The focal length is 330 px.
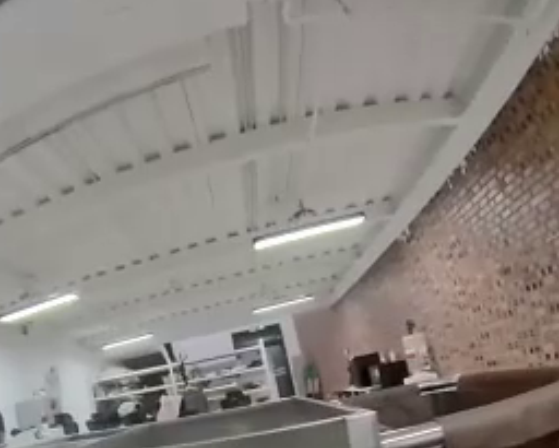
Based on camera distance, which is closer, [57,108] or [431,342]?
[57,108]

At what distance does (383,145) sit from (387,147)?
0.248 feet

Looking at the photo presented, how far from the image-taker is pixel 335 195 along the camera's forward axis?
13.794 ft

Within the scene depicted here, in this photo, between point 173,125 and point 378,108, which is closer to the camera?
point 173,125

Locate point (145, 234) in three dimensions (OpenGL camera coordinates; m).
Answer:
(-1.451, -0.063, -3.543)

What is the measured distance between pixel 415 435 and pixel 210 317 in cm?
472.0

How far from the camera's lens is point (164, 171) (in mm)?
2594

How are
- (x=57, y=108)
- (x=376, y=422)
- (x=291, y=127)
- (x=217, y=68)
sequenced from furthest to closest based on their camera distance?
1. (x=291, y=127)
2. (x=217, y=68)
3. (x=57, y=108)
4. (x=376, y=422)

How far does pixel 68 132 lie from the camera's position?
200.7 cm

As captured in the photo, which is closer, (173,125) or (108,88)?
(108,88)

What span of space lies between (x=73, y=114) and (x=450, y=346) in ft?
12.628

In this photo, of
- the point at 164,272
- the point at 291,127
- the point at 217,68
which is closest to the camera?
the point at 217,68

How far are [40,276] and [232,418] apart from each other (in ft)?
12.878

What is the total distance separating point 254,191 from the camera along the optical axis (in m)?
3.560

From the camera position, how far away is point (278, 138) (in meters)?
2.776

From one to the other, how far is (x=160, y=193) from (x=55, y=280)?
2094 millimetres

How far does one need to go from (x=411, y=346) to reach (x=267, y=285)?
6.851 ft

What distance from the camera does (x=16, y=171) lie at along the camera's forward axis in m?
2.004

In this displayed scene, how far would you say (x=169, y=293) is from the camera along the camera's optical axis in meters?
4.520

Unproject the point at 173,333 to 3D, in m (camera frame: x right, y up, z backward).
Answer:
(-1.504, -1.566, -4.540)

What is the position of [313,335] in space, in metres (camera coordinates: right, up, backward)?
(0.574, -1.630, -5.032)

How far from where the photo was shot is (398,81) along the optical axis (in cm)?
282.4

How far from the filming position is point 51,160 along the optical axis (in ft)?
6.938
